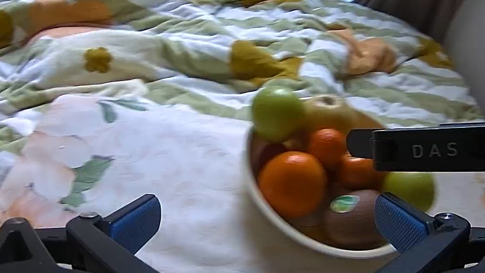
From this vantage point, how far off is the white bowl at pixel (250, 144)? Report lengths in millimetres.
309 mm
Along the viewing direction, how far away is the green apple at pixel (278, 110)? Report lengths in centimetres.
29.6 cm
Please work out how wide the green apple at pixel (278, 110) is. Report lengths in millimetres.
49 mm
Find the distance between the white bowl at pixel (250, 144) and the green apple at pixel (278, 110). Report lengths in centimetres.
4.2 cm
